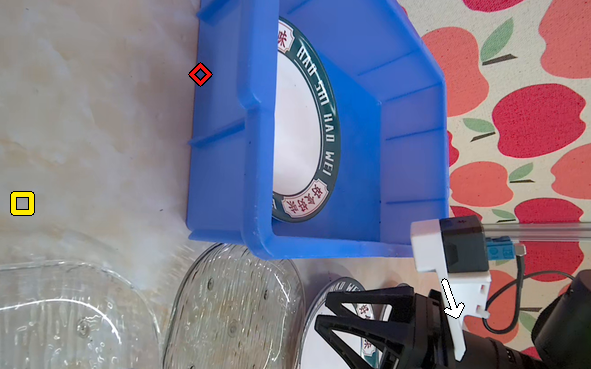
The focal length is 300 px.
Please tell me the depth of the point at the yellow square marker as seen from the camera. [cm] 15.2
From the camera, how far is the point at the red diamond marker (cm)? 23.5
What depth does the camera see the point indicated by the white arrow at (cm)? 21.7
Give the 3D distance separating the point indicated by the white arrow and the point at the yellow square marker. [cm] 28.2
